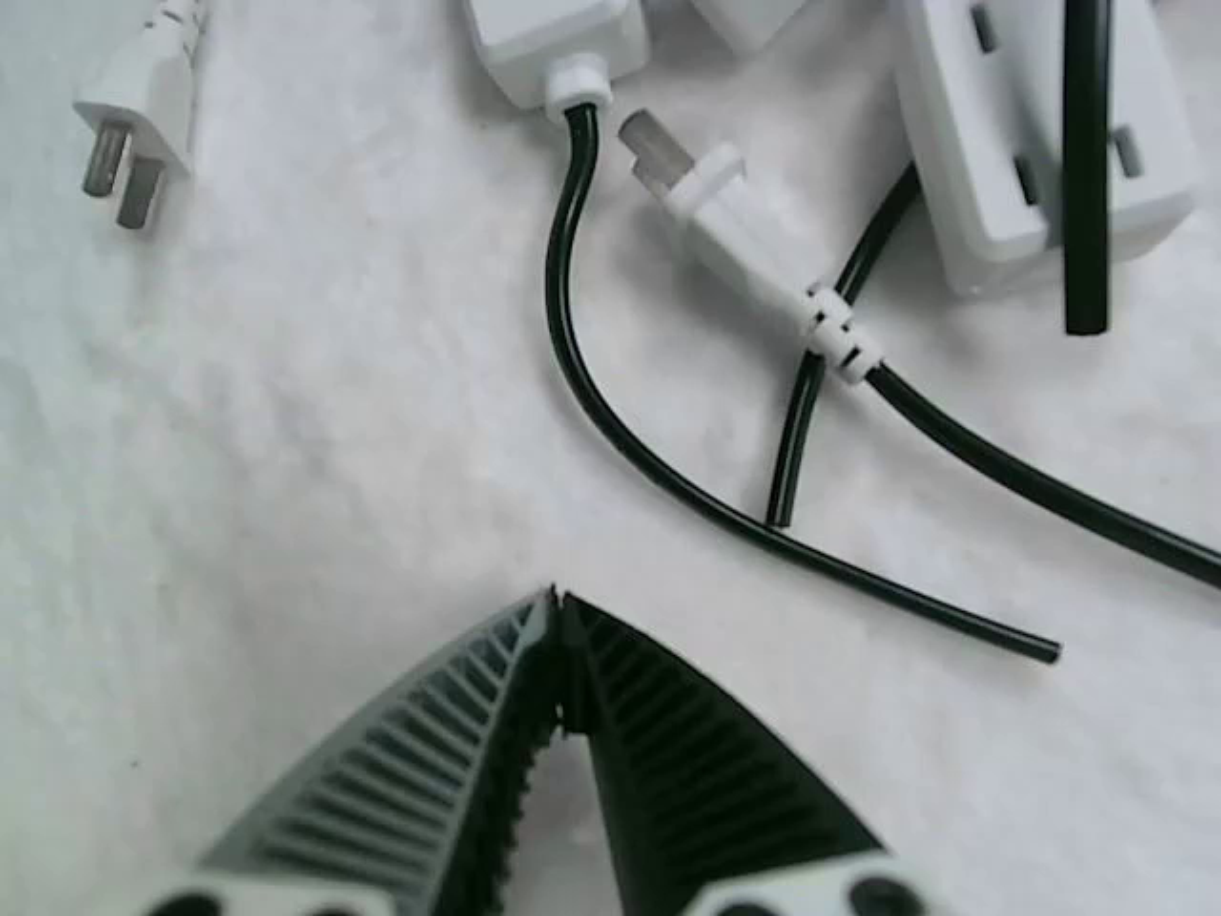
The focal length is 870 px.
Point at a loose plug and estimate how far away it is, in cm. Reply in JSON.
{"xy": [140, 117], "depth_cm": 14.2}
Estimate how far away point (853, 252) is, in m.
0.12
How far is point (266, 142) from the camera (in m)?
0.15
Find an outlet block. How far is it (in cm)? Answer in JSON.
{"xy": [1040, 124], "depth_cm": 10.7}
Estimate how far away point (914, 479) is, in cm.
12.2
